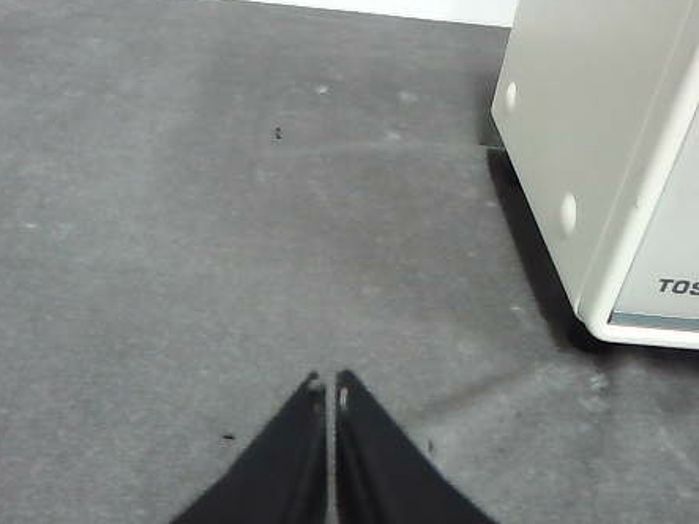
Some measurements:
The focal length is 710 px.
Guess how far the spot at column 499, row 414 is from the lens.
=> I'd estimate 282 millimeters.
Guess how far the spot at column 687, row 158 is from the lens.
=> I'd estimate 239 millimeters.
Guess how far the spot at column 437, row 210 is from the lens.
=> I'd estimate 398 millimeters.
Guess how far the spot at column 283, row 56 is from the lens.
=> I'd estimate 563 millimeters.
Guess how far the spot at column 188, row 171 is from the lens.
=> I'd estimate 401 millimeters.
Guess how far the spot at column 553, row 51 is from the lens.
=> I'd estimate 340 millimeters.
